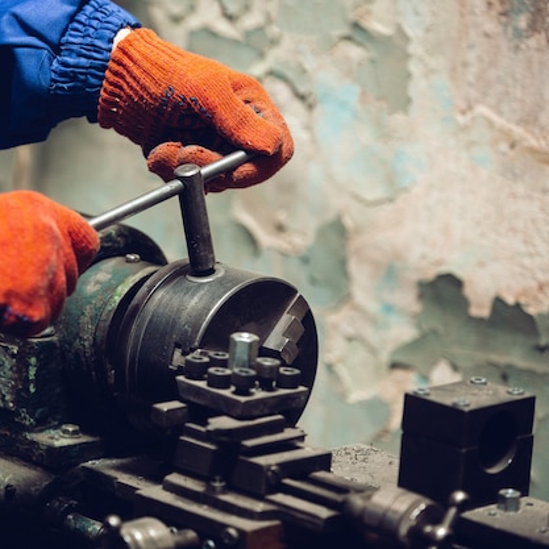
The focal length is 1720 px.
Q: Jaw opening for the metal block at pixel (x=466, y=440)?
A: 0.3 feet
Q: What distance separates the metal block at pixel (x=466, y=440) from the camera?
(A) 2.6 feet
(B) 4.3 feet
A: (B)
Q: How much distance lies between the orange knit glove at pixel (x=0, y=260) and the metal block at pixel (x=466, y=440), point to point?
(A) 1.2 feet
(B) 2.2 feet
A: (A)
